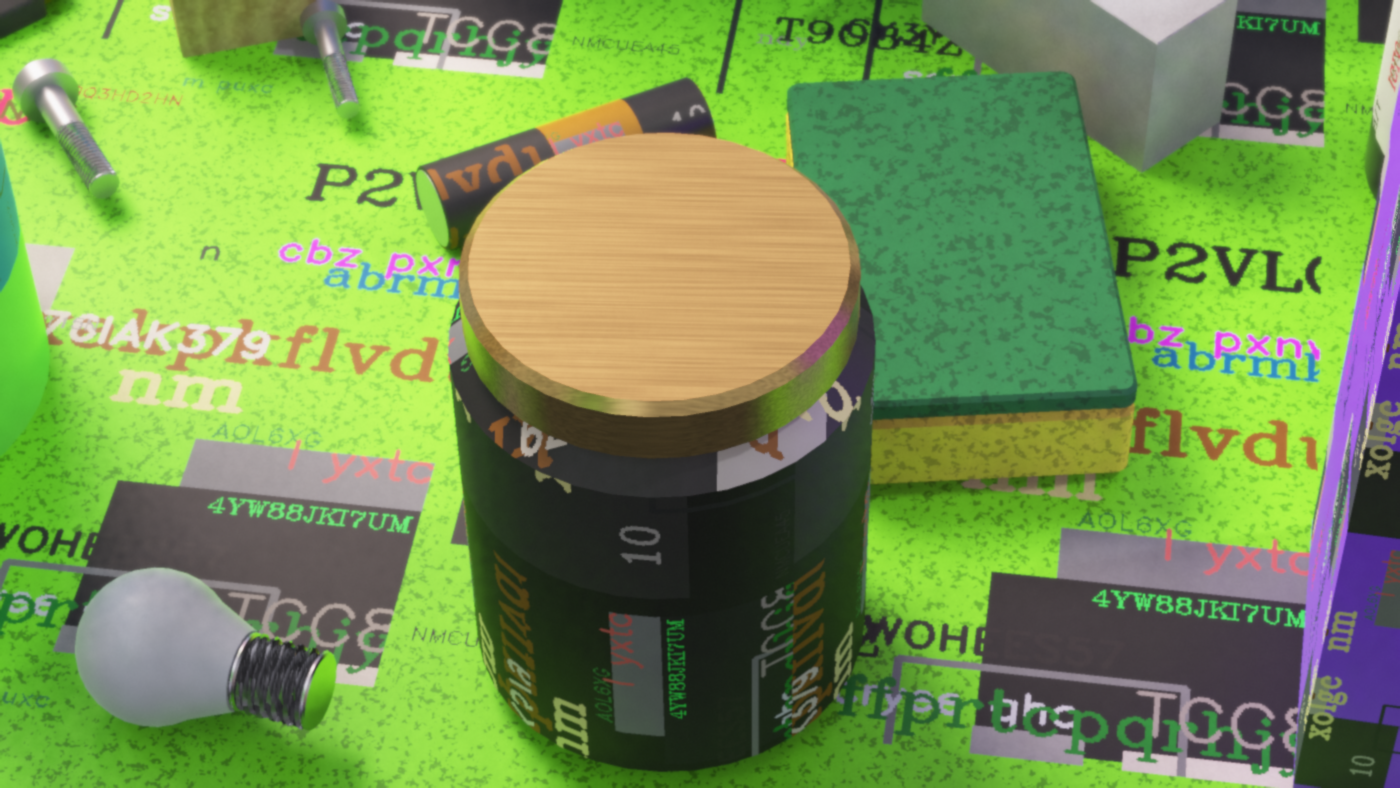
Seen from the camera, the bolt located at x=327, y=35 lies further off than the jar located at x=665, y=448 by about 21.9 cm.
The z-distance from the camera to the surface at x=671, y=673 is 60.1 cm.
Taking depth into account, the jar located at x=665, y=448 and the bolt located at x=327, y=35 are 25.6 cm apart.
